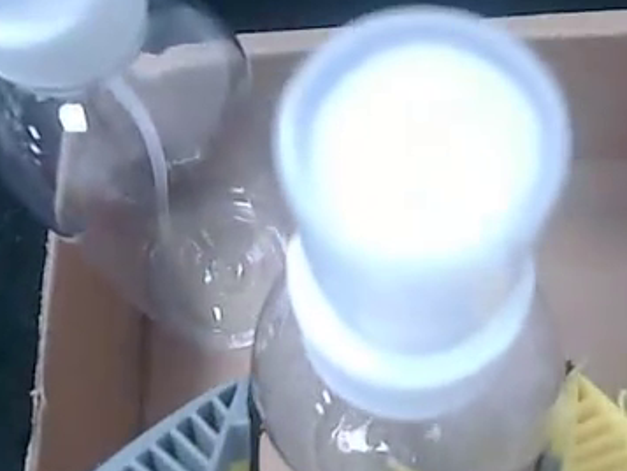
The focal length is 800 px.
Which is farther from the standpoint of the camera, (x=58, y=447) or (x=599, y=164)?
(x=599, y=164)

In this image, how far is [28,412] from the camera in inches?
8.04

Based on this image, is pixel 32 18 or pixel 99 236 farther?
pixel 99 236

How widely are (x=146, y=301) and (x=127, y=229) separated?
1.47 inches

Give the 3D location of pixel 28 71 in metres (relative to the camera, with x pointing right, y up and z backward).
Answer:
(-0.035, 0.020, -0.103)

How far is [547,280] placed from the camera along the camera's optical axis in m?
0.20

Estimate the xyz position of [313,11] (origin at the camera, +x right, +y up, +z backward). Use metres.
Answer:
(0.000, 0.066, -0.242)

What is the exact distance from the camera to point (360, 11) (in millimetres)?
239

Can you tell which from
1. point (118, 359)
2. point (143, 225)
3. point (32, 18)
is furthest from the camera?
point (118, 359)

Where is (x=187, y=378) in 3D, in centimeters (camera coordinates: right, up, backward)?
(-3.2, -3.6, -20.1)

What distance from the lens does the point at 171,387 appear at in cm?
20.1

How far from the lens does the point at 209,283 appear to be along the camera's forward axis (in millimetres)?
163

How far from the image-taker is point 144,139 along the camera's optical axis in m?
0.12

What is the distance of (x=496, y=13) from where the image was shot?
23.2cm

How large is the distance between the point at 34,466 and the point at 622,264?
143 mm

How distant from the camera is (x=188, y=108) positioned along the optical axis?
0.12 meters

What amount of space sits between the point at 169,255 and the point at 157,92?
3.7 centimetres

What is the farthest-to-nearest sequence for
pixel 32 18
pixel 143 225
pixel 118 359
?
pixel 118 359 → pixel 143 225 → pixel 32 18

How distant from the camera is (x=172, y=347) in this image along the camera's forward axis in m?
0.20

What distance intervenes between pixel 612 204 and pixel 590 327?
34 millimetres

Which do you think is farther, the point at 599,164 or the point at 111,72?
the point at 599,164

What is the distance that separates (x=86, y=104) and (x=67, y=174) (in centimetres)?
1.4

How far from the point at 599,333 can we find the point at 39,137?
0.14 meters
